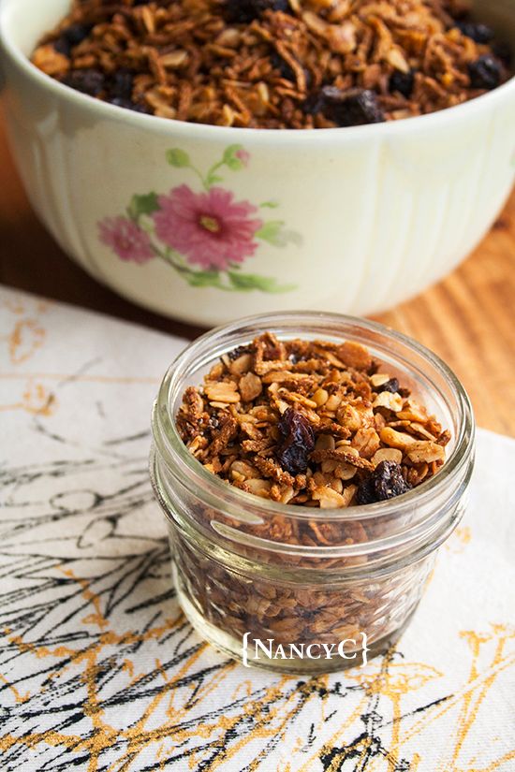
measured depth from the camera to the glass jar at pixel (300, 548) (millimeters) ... 279
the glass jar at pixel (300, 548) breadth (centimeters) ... 7
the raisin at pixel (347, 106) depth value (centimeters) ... 36
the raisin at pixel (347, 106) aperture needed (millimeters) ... 10
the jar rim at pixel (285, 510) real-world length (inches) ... 3
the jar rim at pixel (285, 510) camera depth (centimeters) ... 28
